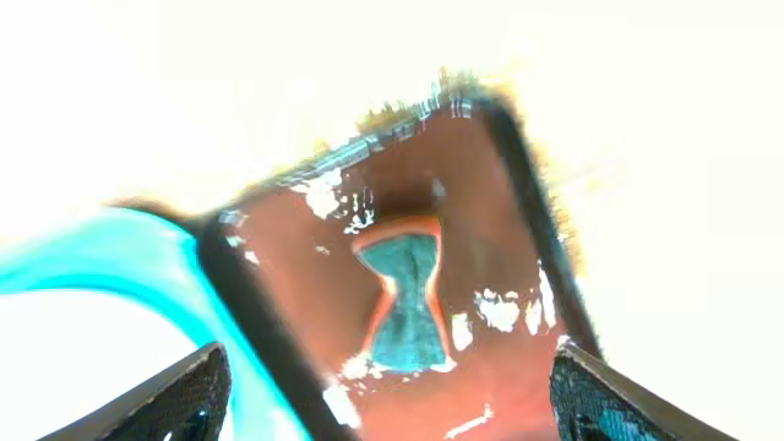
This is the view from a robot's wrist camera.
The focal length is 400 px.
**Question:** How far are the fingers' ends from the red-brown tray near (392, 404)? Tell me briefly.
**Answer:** My estimate: 8.3 in.

